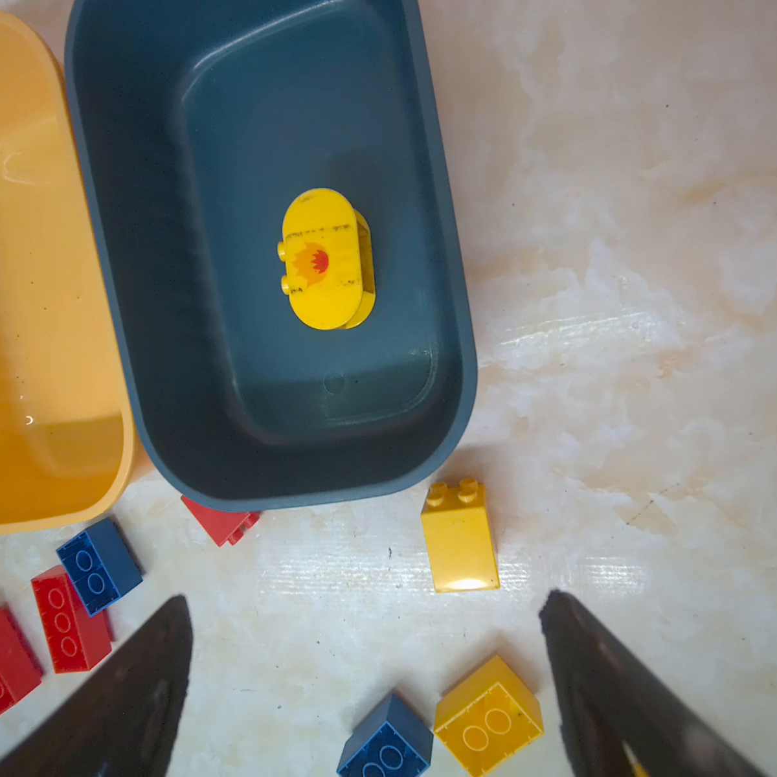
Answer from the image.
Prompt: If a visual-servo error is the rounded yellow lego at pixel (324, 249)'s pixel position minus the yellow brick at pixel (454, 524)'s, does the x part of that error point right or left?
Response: left

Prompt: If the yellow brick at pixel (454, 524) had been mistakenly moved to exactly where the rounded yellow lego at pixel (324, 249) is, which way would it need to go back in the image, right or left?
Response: right

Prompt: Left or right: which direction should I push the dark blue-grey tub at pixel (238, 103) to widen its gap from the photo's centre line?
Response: left

